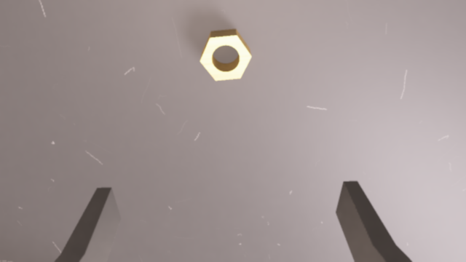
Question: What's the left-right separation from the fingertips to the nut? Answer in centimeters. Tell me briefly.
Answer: 0.2 cm right or so.

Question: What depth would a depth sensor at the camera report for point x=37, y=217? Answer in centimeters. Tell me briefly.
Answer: It's 27.3 cm away.

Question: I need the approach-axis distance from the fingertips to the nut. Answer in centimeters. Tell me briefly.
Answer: 8.9 cm from the fingertips.

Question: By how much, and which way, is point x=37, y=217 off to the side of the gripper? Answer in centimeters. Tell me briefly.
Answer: 16.3 cm left, approximately.

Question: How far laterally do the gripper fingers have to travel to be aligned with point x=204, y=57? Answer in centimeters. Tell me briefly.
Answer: Just about 1.2 cm left.

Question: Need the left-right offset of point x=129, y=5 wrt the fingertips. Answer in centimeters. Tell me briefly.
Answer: Best guess: 5.3 cm left.

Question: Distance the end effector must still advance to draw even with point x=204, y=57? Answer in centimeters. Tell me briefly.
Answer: 8.4 cm or so.

